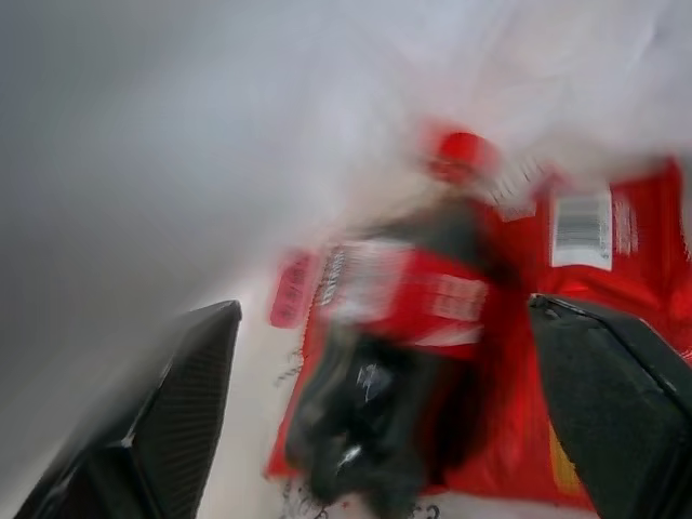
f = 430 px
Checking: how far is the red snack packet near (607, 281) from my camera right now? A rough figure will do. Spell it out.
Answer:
Thirteen centimetres
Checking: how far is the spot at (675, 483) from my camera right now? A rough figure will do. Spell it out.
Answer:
Six centimetres
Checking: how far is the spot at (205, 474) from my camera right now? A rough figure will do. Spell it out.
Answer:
Eight centimetres
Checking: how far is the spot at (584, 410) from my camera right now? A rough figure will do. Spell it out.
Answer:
Eight centimetres
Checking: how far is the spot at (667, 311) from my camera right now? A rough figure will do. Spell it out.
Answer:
Twelve centimetres
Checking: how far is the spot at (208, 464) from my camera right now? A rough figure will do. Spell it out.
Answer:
Eight centimetres
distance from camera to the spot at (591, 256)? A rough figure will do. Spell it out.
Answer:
Fourteen centimetres
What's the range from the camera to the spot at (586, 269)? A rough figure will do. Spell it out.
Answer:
Fourteen centimetres
